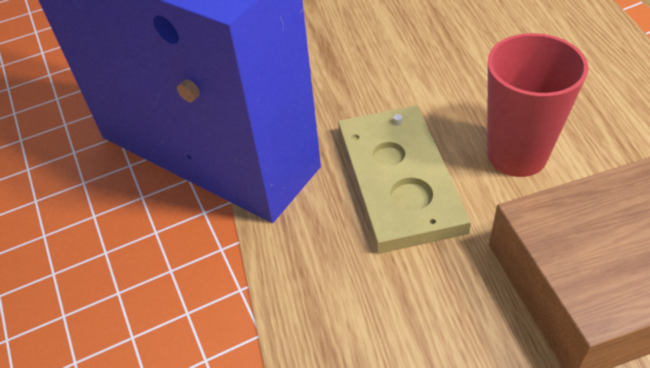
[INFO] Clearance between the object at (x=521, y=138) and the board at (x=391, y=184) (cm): 4.0 cm
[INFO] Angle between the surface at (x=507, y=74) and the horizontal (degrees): 84°
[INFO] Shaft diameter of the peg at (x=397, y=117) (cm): 0.7 cm
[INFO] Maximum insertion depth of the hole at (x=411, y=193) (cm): 0.8 cm
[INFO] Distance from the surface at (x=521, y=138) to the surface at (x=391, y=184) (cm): 10.6 cm
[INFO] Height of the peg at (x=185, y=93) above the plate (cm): 0.7 cm
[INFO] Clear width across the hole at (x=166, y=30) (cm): 2.1 cm
